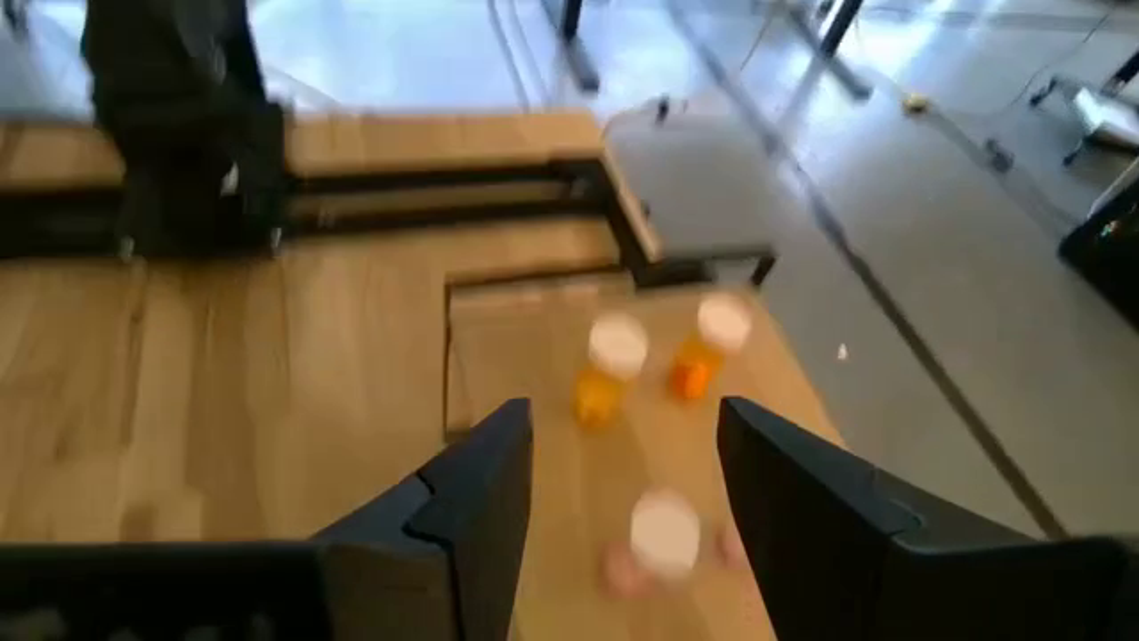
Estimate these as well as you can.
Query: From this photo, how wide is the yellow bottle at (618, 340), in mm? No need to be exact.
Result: about 23 millimetres
